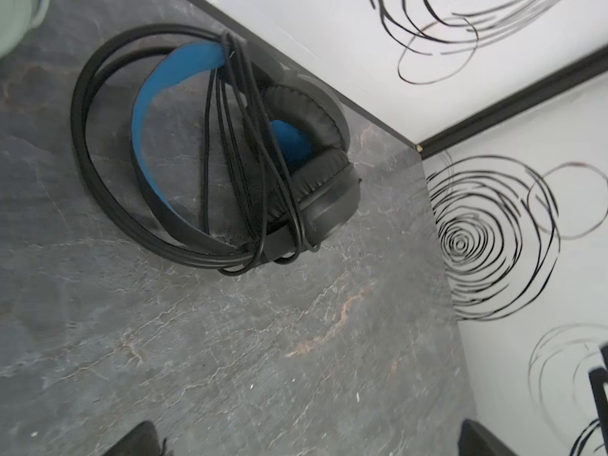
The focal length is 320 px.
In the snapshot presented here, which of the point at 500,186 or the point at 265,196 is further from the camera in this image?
the point at 500,186

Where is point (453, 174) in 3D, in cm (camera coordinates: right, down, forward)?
(32.5, -10.6, 69.7)

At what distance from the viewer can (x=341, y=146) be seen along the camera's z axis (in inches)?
11.20

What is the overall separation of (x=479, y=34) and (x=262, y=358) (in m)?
0.513

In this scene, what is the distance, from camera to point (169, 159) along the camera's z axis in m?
0.266

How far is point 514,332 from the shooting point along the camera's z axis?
0.577 metres

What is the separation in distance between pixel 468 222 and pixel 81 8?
0.667 m

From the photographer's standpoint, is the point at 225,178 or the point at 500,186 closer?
the point at 225,178

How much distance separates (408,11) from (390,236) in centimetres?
28.2

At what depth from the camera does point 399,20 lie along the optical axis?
0.445 meters

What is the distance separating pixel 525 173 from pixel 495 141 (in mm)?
86

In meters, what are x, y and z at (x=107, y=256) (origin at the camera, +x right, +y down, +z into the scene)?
(-0.130, 0.018, 0.213)

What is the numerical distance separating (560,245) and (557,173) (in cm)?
12.1

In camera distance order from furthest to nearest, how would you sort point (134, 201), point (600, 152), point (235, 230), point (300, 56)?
point (600, 152) > point (300, 56) > point (235, 230) > point (134, 201)

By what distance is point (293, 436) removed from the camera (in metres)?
0.271

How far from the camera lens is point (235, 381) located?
249 millimetres

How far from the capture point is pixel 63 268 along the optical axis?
0.640 feet

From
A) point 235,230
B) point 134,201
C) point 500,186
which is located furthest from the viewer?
point 500,186

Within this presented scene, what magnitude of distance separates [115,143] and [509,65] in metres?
0.598

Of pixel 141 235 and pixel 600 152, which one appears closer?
pixel 141 235

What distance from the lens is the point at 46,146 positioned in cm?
20.9

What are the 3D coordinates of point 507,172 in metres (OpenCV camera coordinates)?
(0.396, -0.099, 0.625)

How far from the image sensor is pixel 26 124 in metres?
0.205
